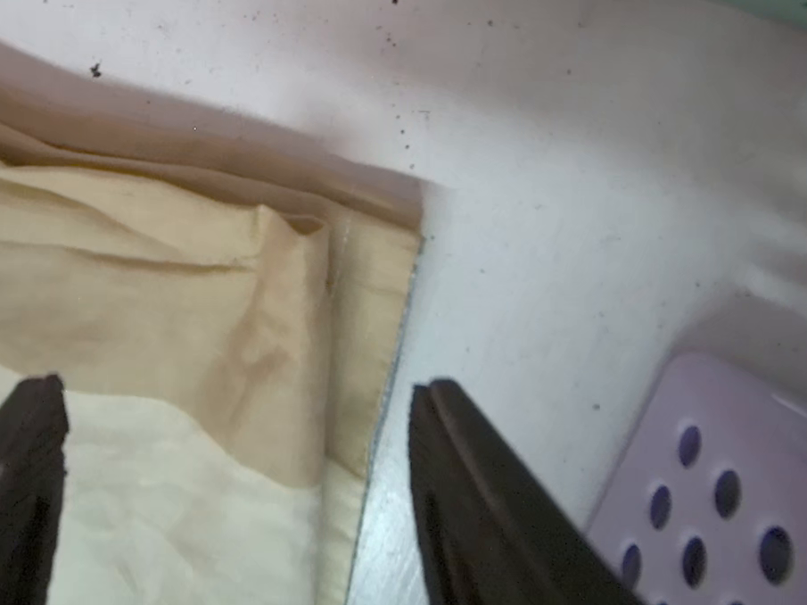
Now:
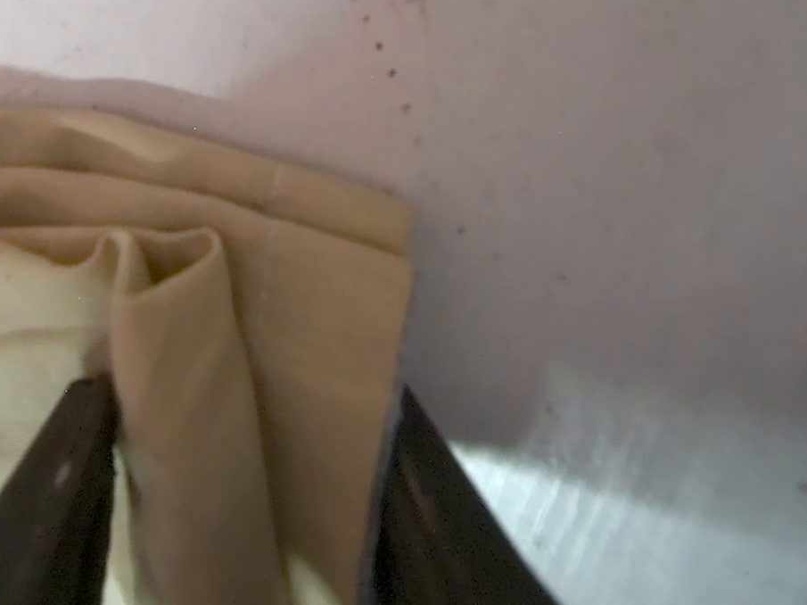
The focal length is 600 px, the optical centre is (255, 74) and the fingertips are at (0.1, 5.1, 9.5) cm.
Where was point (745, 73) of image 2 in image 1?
[575, 175]
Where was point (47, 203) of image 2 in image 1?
[221, 188]
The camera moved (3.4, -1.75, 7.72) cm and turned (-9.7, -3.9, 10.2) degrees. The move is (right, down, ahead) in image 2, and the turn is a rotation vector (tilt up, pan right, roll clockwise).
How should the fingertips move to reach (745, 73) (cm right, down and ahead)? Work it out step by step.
In image 1: (575, 175)
Lens distortion: small
Corrected for the turn = (575, 175) rotated by (9.7, 3.9, -10.2) degrees = (632, 11)
Shift in x = 632 − 745 = -113 px
Pixels from centre = 632 − 255 = 377 px
Depth = (focal length × move right − pixels from centre × move ahead) ÷ shift = (600 × 3.4 − 377 × 7.72) ÷ (-113) = (2040 − 2910.44) ÷ (-113) = -870.44 ÷ (-113) = 7.7 cm
Right of the camera = (x − centre x) × depth ÷ focal length = (745 − 255) × 7.7 ÷ 600 = 6.3 cm
Down from the camera = (y − centre y) × depth ÷ focal length = (73 − 74) × 7.7 ÷ 600 = 0.0 cm
Offset = (right, down, depth) − fingertips = (6.3, 0.0, 7.7) − (0.1, 5.1, 9.5) = (6.2, -5.1, -1.8) cm
Between the fingers? no
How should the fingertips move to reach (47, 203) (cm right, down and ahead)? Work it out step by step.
In image 1: (221, 188)
Lens distortion: small
Corrected for the turn = (221, 188) rotated by (9.7, 3.9, -10.2) degrees = (273, 86)
Shift in x = 273 − 47 = 226 px
Pixels from centre = 273 − 255 = 18 px
Depth = (focal length × move right − pixels from centre × move ahead) ÷ shift = (600 × 3.4 − 18 × 7.72) ÷ 226 = (2040 − 138.96) ÷ 226 = 1901.04 ÷ 226 = 8.4 cm
Right of the camera = (x − centre x) × depth ÷ focal length = (47 − 255) × 8.4 ÷ 600 = -2.9 cm
Down from the camera = (y − centre y) × depth ÷ focal length = (203 − 74) × 8.4 ÷ 600 = 1.8 cm
Offset = (right, down, depth) − fingertips = (-2.9, 1.8, 8.4) − (0.1, 5.1, 9.5) = (-3.0, -3.3, -1.1) cm
Between the fingers? no
